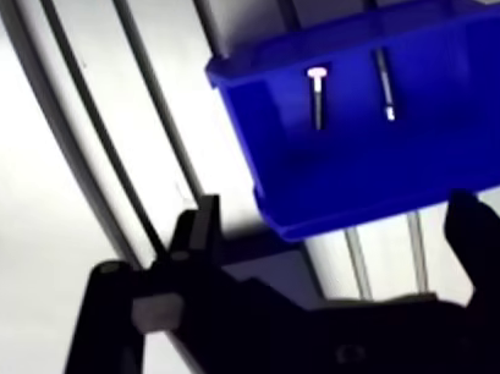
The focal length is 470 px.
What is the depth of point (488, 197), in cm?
32.9
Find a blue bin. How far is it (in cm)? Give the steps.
Pixel: (357, 171)
Opposite edges: (355, 16), (409, 211)
Span in pixels = √((409 - 355)² + (211 - 16)²) = 202 px
Actual span ≈ 11.6 cm
Distance from the camera = focal length · actual span / span in pixels = 470 · 11.6 / 202 = 27.0 cm
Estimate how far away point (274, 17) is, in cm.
28.2
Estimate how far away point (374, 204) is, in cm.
26.2
